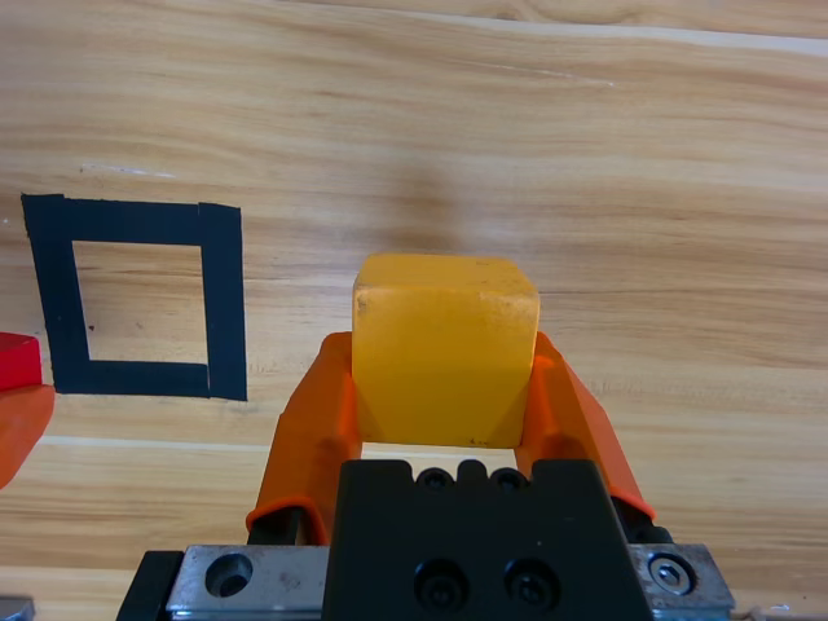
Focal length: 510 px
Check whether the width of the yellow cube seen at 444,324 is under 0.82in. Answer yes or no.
No.

